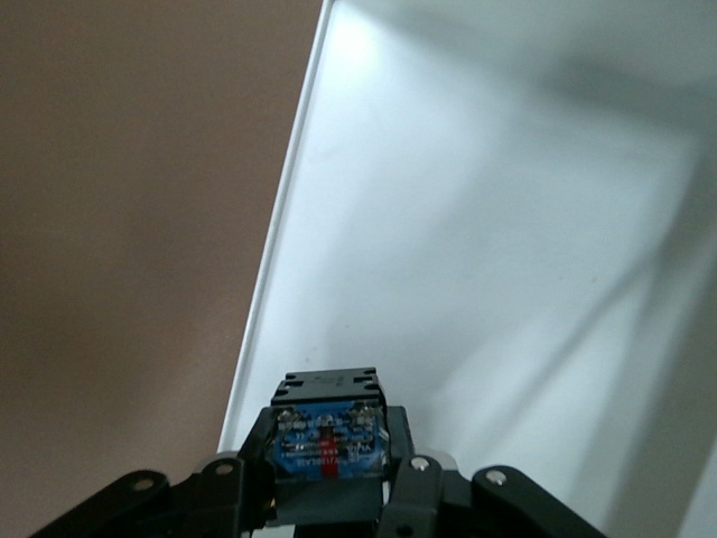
- From the camera, how far is the drawer floor at 504,235?
- ~18.3 cm
- From the camera, how far is the point at 255,237?
- ~25.4 cm
- From the camera, how far is the point at 357,432?
- ~12.1 cm
- From the camera, how far is the point at 86,341?
- ~26.6 cm
- From the camera, how far is the point at 440,267?
- ~18.6 cm
- From the camera, how far is the point at 614,64?
- ~17.3 cm
- Let me know the depth of the point at 469,187.
- ~18.1 cm
